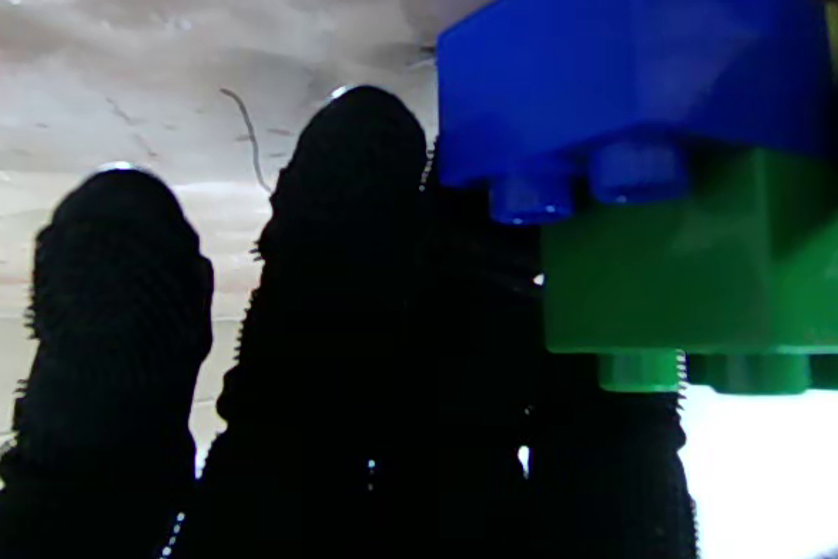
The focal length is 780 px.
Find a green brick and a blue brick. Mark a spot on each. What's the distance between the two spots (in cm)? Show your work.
Green brick: pixel (746, 275), depth ≈ 7.3 cm
Blue brick: pixel (650, 54), depth ≈ 6.8 cm
Offset across the image ≈ 2.3 cm
Depth offset = 7.3 − 6.8 = 0.5 cm
Total distance = √(offset across the image² + depth offset²) = √(2.3² + 0.5²) = 2.4 cm
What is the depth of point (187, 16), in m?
0.09
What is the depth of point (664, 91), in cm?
6.9
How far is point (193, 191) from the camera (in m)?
0.16
